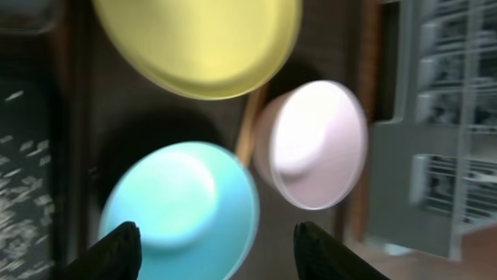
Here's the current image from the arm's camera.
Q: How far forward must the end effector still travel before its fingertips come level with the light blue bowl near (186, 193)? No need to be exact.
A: Around 14 cm forward.
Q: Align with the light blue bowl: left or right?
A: Left, no doubt.
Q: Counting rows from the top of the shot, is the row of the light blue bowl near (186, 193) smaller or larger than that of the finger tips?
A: The row number is smaller for the light blue bowl near (186, 193).
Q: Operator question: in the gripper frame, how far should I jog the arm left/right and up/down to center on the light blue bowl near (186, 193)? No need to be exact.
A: Go 3 cm left and 9 cm down.
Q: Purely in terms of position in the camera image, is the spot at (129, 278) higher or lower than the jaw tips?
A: In the camera image, the spot at (129, 278) appears lower than the jaw tips.
